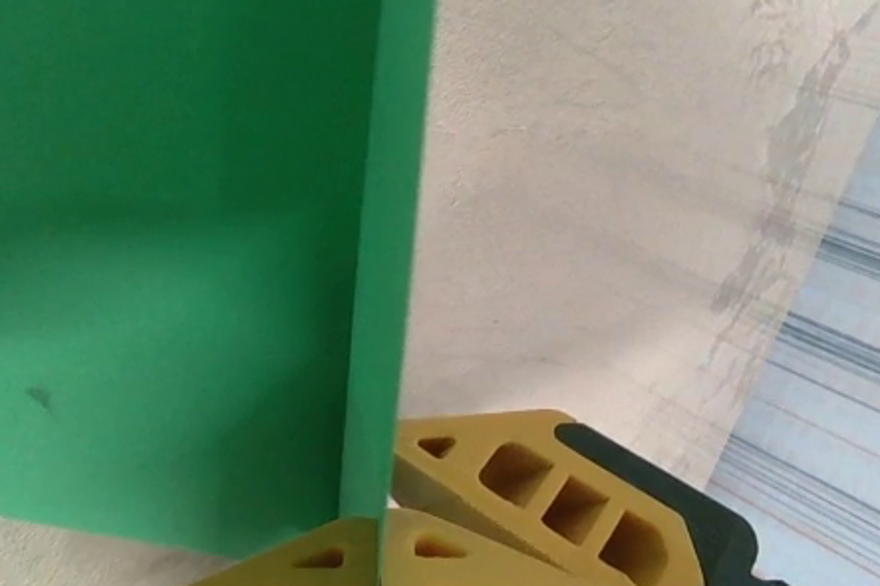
To line up on the green sheet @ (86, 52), the camera view shows the gripper should go up.
The axial distance from the jaws to the green sheet is 2.5 cm.
Taken left-right from the claw, the green sheet is located 3.5 cm left.
